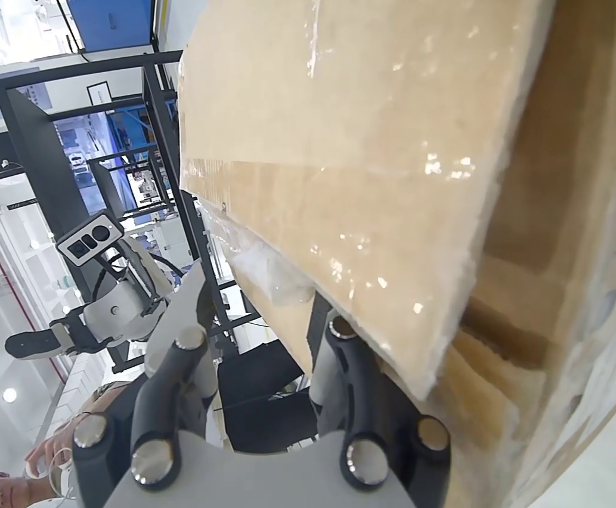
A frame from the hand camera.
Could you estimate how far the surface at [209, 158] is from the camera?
18.0 centimeters
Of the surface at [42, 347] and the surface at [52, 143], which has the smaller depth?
The surface at [42, 347]
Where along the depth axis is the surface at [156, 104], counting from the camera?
64.3 centimeters
